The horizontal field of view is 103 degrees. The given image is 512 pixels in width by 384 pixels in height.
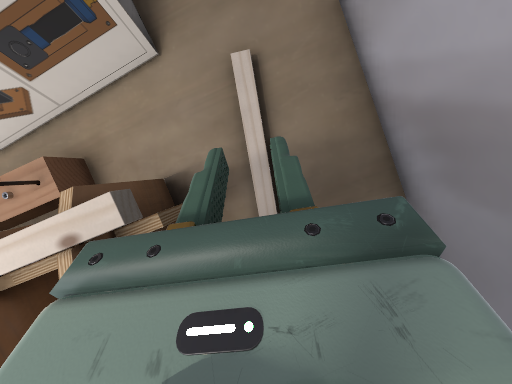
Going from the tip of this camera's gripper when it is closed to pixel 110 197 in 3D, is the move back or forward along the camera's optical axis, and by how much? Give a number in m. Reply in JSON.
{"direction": "back", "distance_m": 0.027}

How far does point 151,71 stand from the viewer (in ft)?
0.84

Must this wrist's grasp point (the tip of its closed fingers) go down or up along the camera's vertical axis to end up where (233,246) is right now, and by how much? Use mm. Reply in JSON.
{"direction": "down", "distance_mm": 44}

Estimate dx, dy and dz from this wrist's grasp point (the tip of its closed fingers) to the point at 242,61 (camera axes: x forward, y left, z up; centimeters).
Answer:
(7.8, 1.0, 11.8)

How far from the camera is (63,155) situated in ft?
0.92

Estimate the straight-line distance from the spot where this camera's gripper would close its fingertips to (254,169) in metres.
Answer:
0.09

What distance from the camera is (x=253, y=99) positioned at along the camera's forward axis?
23.1cm

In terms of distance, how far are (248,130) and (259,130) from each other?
13 millimetres

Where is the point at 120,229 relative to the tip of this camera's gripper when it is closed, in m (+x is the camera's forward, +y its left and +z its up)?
(0.013, 0.103, -0.058)

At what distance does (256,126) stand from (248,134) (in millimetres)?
13

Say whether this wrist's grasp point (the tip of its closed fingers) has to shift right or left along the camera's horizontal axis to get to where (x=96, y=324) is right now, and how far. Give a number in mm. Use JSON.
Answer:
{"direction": "left", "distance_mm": 34}

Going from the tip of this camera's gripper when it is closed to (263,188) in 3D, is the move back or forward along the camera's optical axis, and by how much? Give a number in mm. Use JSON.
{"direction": "forward", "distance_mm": 92}

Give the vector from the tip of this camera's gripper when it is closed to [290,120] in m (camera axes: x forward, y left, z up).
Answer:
(0.098, -0.048, 0.059)

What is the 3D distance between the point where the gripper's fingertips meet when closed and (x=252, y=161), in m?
0.09

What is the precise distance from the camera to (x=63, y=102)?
258 millimetres

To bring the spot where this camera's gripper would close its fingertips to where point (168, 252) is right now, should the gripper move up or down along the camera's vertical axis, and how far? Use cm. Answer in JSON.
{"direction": "down", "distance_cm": 4.7}

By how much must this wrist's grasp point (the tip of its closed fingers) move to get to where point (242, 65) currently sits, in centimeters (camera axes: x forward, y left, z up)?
(7.8, 1.0, 11.4)

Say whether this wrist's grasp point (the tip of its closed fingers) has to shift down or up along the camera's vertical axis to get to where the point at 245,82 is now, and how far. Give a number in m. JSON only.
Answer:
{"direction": "up", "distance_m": 0.096}

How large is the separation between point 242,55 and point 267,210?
178 mm

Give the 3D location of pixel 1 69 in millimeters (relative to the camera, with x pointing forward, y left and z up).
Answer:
(213, 266, 128)
